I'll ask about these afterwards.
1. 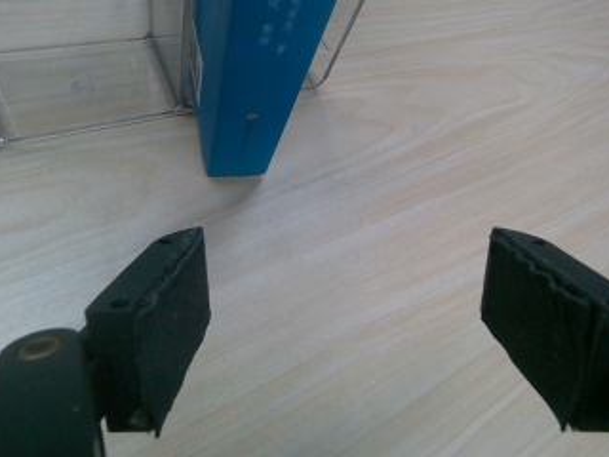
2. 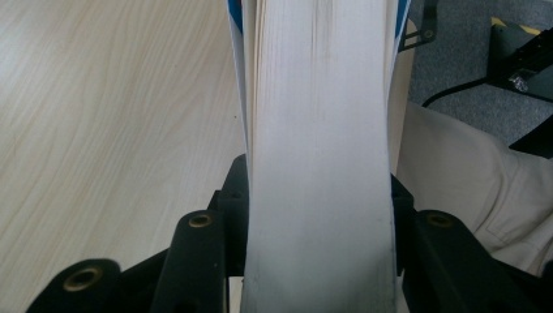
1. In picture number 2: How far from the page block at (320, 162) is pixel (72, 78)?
36.8cm.
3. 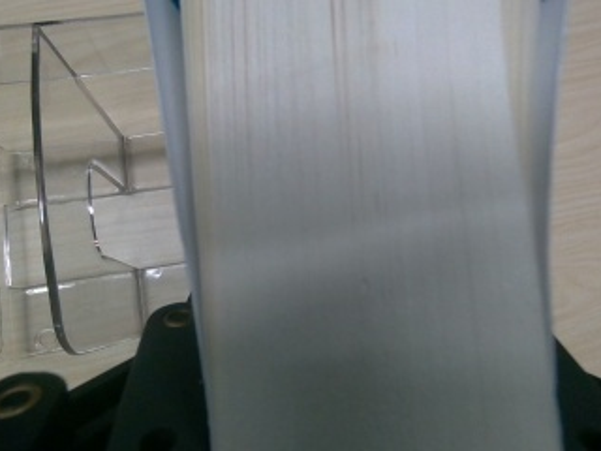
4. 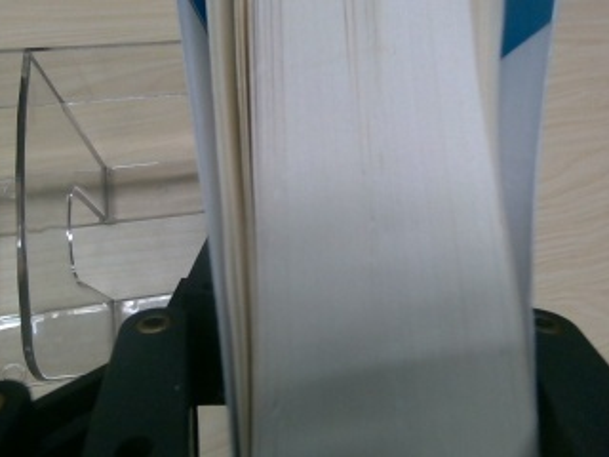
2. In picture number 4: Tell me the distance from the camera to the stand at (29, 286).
15.1cm.
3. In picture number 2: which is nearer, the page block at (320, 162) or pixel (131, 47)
The page block at (320, 162).
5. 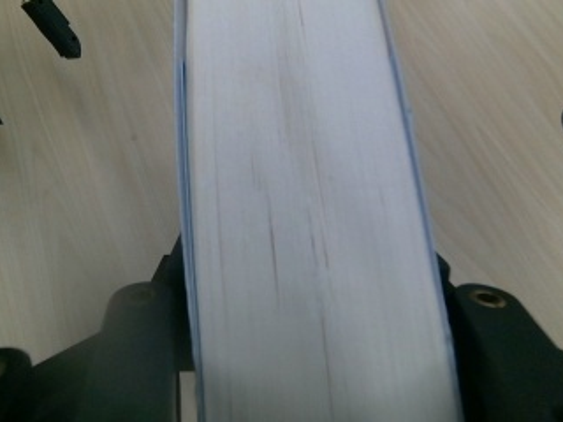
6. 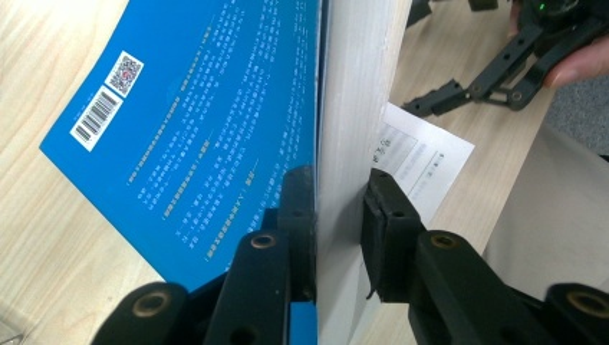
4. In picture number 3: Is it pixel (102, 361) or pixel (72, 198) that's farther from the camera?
Pixel (102, 361).
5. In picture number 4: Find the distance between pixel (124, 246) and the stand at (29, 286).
13.3cm.
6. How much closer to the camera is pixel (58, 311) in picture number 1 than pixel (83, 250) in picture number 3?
3.3cm.
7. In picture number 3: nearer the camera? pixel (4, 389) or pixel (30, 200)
Pixel (4, 389).
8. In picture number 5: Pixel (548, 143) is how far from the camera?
33.8cm.
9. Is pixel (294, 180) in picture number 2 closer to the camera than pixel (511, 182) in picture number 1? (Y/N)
Y.
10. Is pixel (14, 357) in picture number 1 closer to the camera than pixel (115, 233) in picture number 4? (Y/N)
Y.
